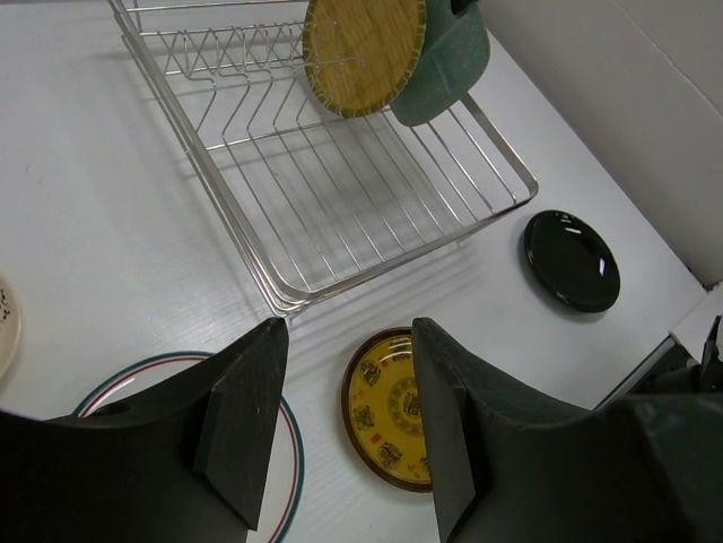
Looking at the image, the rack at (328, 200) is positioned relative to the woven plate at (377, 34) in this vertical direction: down.
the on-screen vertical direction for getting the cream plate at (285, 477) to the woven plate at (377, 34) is up
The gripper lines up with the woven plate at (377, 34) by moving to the right.
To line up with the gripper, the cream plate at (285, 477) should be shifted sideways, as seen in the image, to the right.
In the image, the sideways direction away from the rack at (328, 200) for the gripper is right.
